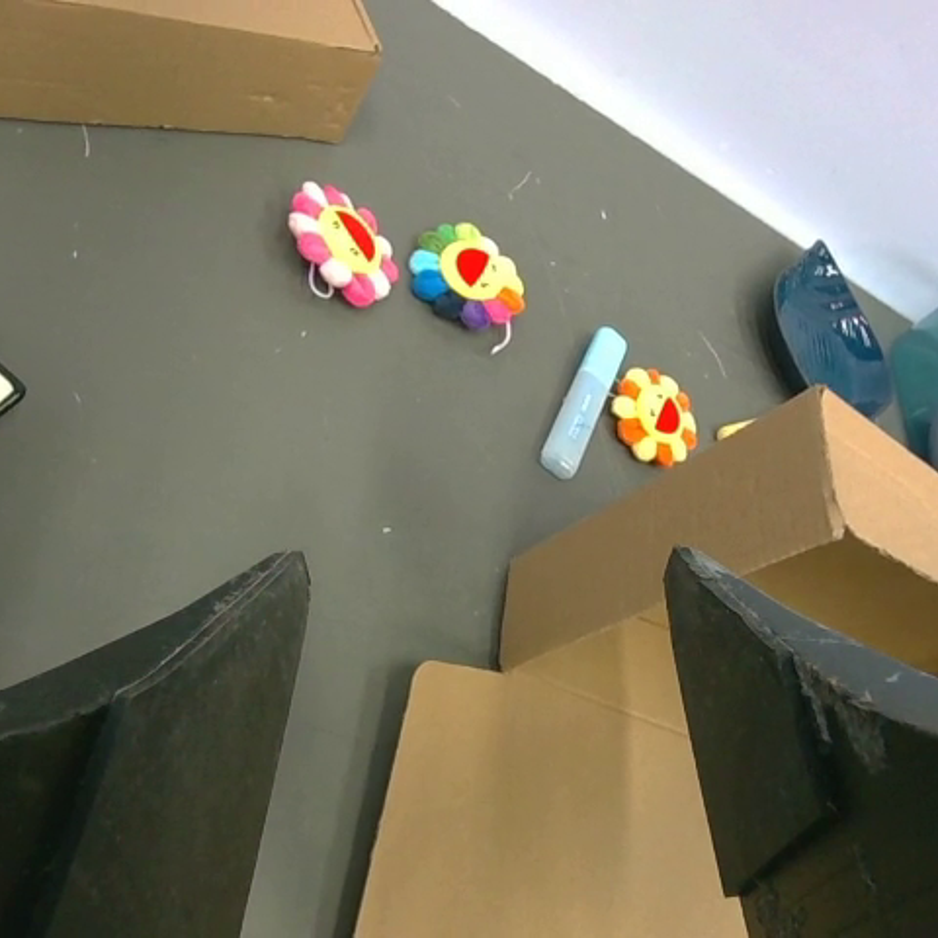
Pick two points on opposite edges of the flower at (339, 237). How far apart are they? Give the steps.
Real size ≈ 6.6 cm
Edges: (295, 193), (390, 288)
Size in the image = √((390 − 295)² + (288 − 193)²) = 134 px
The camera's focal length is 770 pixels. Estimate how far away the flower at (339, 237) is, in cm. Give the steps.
Distance = focal length × real size / size in the image = 770 × 6.6 / 134 = 37.9 cm
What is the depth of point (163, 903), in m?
0.085
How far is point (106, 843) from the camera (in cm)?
7.3
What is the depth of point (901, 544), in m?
0.251
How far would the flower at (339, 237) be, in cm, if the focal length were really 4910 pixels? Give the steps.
Distance = focal length × real size / size in the image = 4910 × 6.6 / 134 = 241.8 cm
